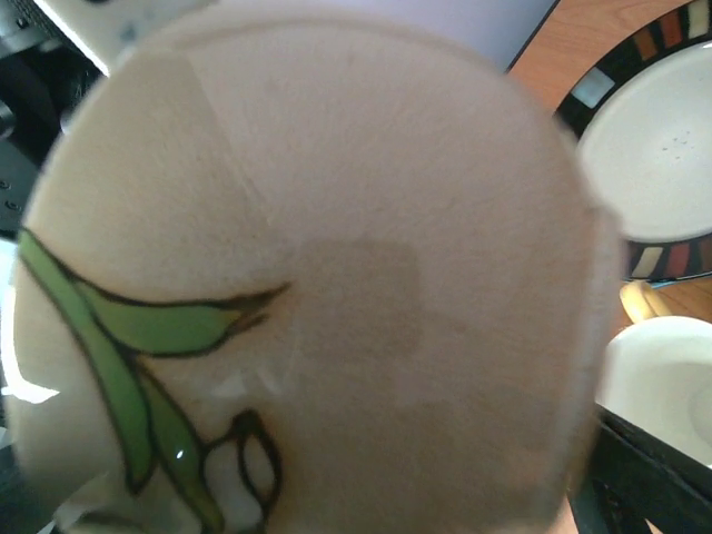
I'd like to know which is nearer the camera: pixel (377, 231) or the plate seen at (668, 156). pixel (377, 231)
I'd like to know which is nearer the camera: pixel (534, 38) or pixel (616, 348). pixel (616, 348)
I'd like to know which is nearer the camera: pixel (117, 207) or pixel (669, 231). pixel (117, 207)
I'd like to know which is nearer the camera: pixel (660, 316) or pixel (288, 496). pixel (288, 496)
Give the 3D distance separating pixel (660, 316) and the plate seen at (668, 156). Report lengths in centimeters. 14.0
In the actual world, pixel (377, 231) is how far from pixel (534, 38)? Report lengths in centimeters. 65.1
